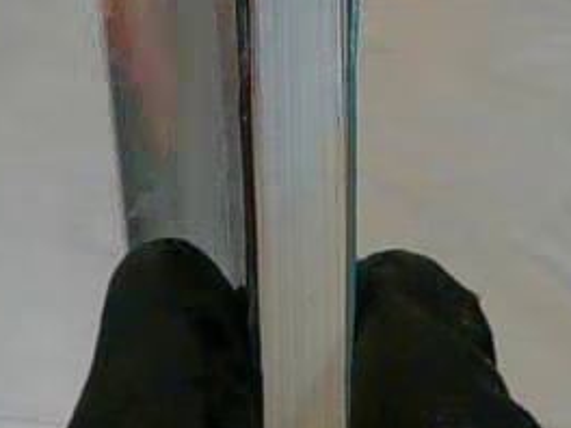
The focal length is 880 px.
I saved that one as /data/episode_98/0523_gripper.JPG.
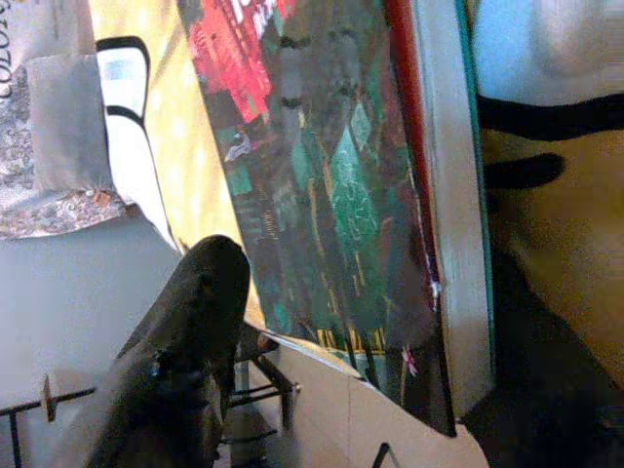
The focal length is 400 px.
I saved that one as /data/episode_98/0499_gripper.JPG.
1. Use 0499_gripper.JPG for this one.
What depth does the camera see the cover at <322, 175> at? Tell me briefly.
Roughly 9.8 centimeters from the viewpoint.
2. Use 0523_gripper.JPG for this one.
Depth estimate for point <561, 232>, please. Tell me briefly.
The camera is 36.1 centimeters from point <561, 232>.
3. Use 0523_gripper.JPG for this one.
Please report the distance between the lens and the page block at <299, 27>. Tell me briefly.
It's roughly 7.9 centimeters from the lens.
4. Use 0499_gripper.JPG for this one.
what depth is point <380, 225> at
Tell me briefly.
Roughly 7.8 centimeters.
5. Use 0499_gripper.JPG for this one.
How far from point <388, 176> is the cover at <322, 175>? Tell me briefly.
That's roughly 2.9 centimeters.
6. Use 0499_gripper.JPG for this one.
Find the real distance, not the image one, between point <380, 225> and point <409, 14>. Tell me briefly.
I'd say 3.7 centimeters.
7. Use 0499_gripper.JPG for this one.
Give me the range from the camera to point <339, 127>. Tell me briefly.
Somewhere near 8.3 centimeters.
